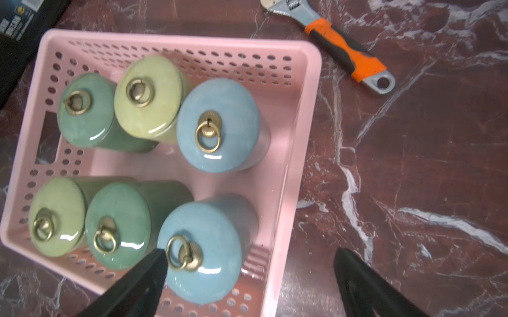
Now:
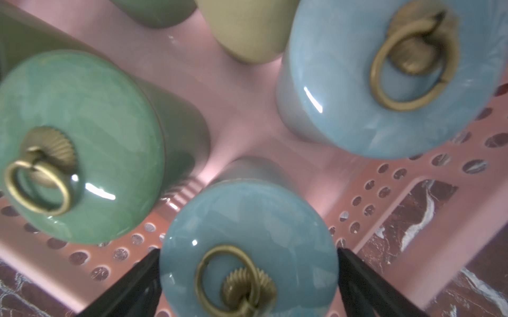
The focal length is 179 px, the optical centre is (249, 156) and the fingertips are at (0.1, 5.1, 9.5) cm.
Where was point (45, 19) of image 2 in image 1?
[102, 172]
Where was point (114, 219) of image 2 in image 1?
[134, 251]
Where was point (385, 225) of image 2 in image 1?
[324, 201]
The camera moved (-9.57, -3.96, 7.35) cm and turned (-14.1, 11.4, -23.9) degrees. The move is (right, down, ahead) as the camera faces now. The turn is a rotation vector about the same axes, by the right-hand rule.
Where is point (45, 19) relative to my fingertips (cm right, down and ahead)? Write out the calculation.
Same point in image 1: (102, 172)
Lens distortion: small, but non-square pixels can throw off triangulation
Estimated depth ≈ 15.2 cm
Right of the camera ≈ -17.4 cm
Down from the camera ≈ -10.9 cm
Offset = (right, down, depth) − fingertips = (-17.4, -10.9, 15.2) − (0.1, 5.1, 9.5) = (-17.5, -16.0, 5.7) cm
Between the fingers? no
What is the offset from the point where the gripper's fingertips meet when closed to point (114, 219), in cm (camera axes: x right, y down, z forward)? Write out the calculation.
Same point in image 1: (134, 251)
Lens distortion: small, but non-square pixels can throw off triangulation
Estimated depth ≈ 7.6 cm
Right of the camera ≈ -5.7 cm
Down from the camera ≈ 2.5 cm
Offset = (right, down, depth) − fingertips = (-5.7, 2.5, 7.6) − (0.1, 5.1, 9.5) = (-5.8, -2.6, -1.9) cm
Between the fingers? no
